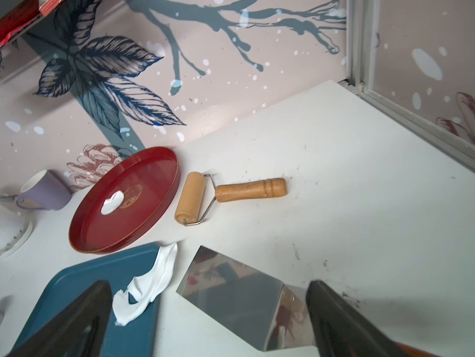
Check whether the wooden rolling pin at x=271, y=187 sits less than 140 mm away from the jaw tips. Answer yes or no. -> No
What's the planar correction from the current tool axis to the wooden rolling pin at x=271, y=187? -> 96 mm to the right / 65 mm down
